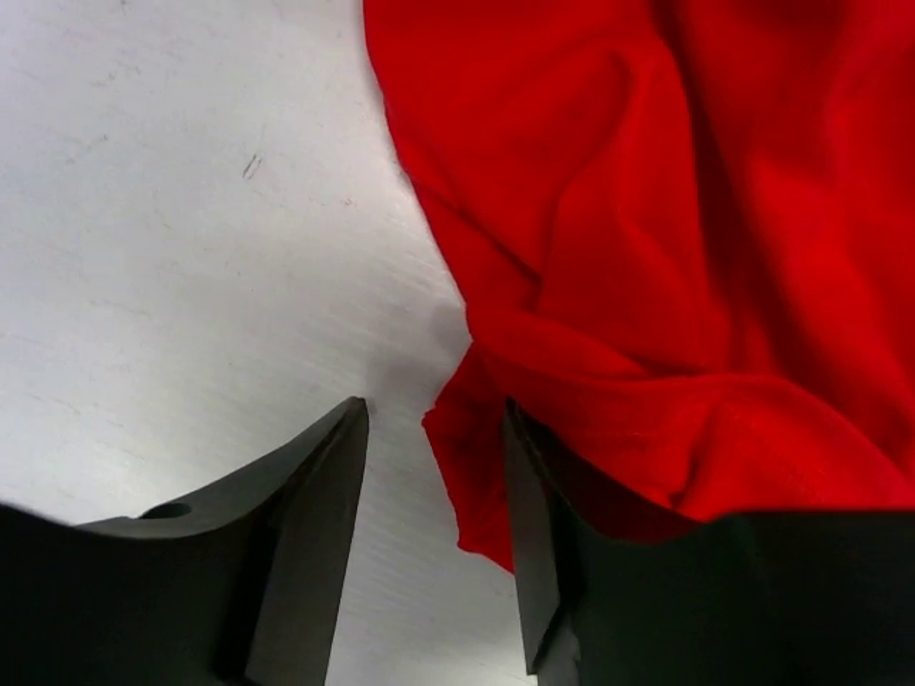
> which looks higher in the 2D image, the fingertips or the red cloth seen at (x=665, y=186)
the red cloth seen at (x=665, y=186)
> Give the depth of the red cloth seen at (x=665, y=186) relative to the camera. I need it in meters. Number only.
0.135
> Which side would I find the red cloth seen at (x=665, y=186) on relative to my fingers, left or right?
right
